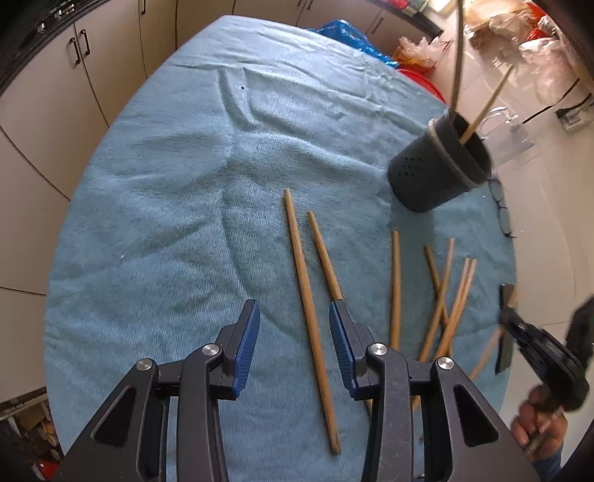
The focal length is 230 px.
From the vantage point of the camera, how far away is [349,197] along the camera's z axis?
0.206m

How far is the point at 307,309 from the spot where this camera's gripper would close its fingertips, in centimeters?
3.7

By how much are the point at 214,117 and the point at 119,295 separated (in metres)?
0.177

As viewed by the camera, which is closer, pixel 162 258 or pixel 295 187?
pixel 162 258

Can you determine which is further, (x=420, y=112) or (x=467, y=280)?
(x=420, y=112)

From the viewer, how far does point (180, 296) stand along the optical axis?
5.61 inches

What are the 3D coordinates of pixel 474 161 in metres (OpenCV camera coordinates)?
(0.149, -0.071, 0.137)

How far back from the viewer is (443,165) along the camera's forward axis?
161mm

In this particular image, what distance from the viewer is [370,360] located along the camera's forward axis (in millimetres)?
75

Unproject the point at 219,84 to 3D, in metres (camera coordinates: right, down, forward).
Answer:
(-0.084, -0.182, 0.196)

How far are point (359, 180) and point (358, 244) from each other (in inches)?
2.65

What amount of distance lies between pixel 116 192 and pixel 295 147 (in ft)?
0.546

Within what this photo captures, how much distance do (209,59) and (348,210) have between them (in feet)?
0.852

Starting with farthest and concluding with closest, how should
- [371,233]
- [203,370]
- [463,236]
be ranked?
[463,236], [371,233], [203,370]

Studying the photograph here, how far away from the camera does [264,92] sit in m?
0.211

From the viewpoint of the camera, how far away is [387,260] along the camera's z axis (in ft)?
0.667

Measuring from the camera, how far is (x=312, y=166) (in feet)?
0.661

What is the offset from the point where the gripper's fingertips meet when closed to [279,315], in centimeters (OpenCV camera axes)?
(-1.2, 1.5, 3.1)

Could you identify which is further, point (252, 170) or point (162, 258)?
point (252, 170)

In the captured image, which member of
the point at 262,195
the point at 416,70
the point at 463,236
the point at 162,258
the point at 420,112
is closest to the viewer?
the point at 162,258

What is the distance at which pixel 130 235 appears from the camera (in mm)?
139

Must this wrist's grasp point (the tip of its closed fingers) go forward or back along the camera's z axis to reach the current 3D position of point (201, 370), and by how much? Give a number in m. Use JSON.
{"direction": "back", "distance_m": 0.067}

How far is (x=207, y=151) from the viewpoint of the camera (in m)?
0.174

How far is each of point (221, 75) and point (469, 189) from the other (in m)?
0.294

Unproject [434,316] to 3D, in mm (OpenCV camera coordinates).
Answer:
(145, 72, 197)

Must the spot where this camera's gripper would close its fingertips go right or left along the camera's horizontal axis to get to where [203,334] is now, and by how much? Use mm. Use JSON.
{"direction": "left", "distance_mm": 64}

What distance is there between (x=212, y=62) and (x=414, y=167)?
269 mm
